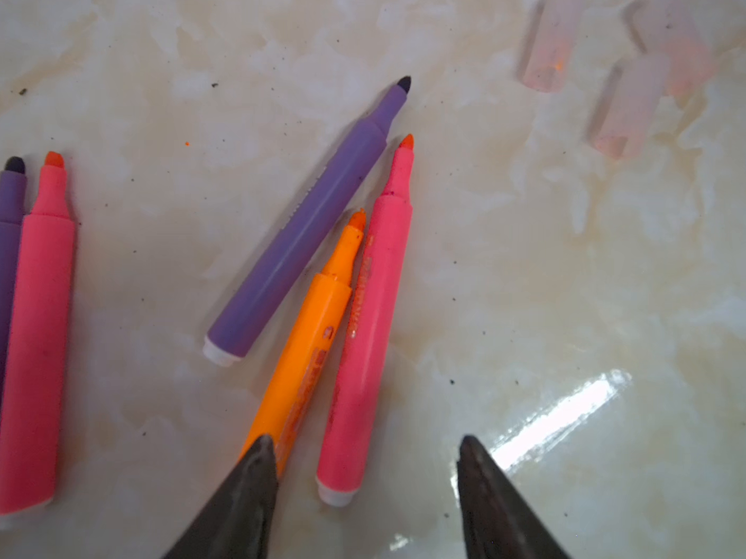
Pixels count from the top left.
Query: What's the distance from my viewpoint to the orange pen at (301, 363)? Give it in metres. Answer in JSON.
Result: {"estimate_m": 0.120}
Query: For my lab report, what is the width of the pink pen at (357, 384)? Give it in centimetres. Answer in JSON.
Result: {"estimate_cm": 1.4}
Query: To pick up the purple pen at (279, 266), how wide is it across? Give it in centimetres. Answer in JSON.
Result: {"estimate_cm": 1.4}
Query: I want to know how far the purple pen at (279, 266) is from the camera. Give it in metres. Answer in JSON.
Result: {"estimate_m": 0.127}
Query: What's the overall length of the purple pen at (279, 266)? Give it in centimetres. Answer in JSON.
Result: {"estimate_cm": 12.6}
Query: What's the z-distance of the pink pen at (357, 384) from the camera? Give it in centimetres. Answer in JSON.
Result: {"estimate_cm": 11.7}
